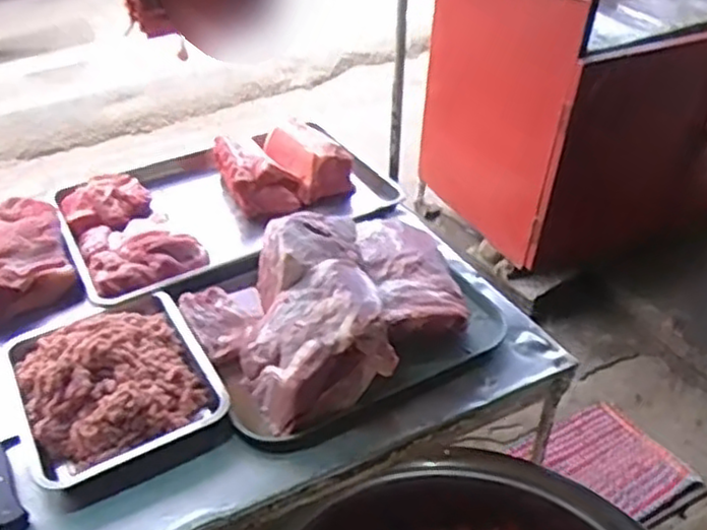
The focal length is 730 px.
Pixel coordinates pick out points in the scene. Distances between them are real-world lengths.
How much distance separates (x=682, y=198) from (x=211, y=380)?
1.612 m

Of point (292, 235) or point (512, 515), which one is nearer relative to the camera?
point (292, 235)

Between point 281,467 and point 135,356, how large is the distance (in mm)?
256

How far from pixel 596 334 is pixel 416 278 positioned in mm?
1157

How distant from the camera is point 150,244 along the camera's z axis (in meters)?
1.189

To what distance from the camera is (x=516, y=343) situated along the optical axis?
1.083 meters

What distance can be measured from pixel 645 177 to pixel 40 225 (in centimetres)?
154.6

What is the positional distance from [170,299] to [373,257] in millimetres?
325

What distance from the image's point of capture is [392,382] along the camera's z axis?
1021mm

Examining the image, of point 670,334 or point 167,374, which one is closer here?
point 167,374

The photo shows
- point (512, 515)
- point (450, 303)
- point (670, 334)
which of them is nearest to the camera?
point (450, 303)

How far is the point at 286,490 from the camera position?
2.944ft

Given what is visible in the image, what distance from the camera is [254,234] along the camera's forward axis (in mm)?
1309

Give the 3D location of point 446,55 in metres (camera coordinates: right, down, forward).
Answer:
(0.284, -0.643, 2.246)

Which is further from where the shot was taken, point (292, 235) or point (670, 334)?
point (670, 334)

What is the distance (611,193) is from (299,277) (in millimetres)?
1245

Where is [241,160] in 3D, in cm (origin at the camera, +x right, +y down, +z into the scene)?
(-20.5, -19.0, 132.6)

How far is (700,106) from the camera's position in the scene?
6.393ft

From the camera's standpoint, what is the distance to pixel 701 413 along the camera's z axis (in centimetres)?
188.2

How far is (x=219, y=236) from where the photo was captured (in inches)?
51.97

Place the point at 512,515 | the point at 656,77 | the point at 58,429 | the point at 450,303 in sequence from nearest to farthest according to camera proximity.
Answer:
the point at 58,429
the point at 450,303
the point at 512,515
the point at 656,77

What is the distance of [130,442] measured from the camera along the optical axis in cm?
91.1

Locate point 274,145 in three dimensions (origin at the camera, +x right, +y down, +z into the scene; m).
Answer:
(-0.158, -0.239, 1.455)
